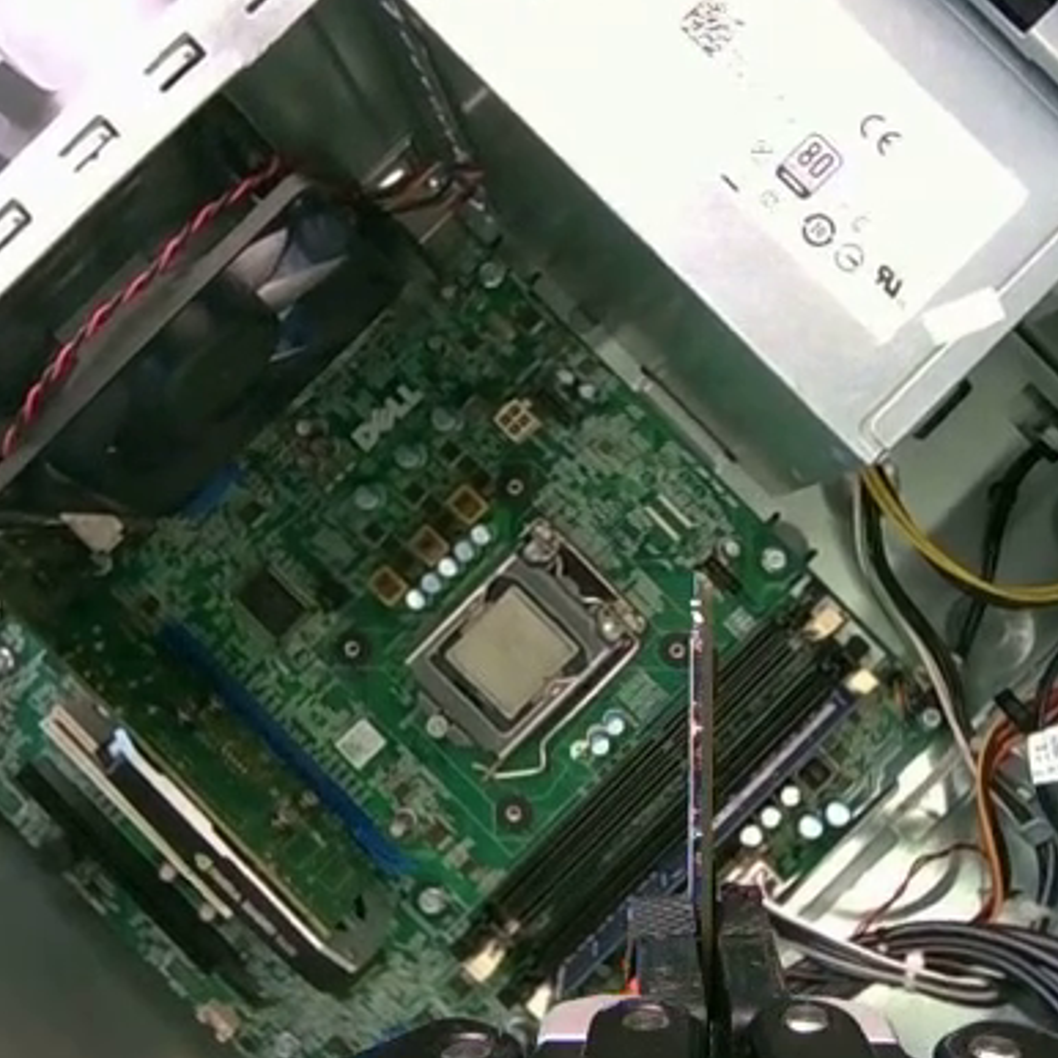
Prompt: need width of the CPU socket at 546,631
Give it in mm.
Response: 65 millimeters wide.

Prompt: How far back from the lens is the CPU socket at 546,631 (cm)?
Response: About 35.0 centimeters from the camera.

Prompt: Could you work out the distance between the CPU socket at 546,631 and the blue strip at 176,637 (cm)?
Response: 11.9 centimeters or so.

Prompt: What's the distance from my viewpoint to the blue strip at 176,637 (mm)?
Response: Maybe 348 millimeters.

